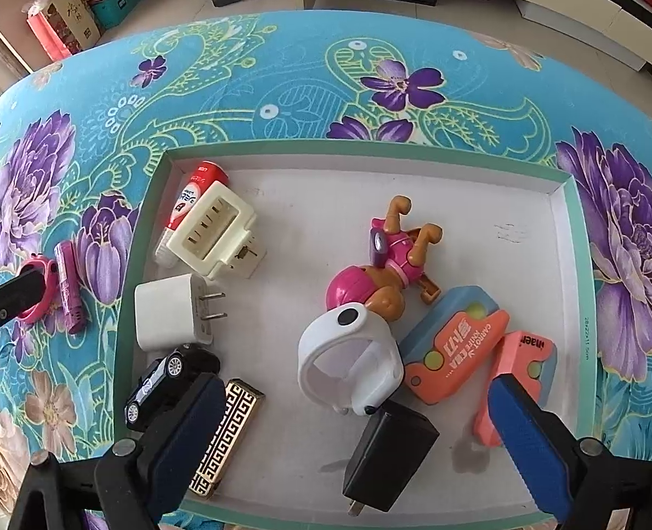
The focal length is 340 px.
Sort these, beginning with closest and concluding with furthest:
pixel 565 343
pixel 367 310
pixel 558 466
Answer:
1. pixel 558 466
2. pixel 367 310
3. pixel 565 343

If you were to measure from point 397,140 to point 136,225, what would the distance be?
0.189m

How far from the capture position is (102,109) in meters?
0.261

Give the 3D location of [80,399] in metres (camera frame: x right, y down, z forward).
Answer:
(-0.192, 0.098, 0.193)

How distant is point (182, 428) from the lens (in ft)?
0.262

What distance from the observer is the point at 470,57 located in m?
0.241

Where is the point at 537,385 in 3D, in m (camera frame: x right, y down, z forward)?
(0.120, 0.069, 0.156)

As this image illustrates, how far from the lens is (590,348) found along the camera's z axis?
15.5 cm

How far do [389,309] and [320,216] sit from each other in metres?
0.085

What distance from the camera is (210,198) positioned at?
192mm

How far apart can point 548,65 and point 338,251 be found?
28.9 centimetres

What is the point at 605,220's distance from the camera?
0.197m

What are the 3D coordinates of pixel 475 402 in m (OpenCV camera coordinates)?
(0.089, 0.082, 0.175)

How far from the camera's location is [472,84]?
0.767ft

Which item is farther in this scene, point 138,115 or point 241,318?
point 138,115

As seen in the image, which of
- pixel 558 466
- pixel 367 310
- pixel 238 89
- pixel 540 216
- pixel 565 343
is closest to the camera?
pixel 558 466

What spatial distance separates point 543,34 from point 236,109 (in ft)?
4.244

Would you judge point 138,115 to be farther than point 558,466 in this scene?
Yes

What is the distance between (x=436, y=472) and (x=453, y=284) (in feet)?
0.386

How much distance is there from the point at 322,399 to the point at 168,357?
0.289 feet

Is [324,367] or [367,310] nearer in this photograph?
[367,310]

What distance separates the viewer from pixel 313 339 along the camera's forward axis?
0.486 ft

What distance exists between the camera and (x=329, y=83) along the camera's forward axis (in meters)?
0.242
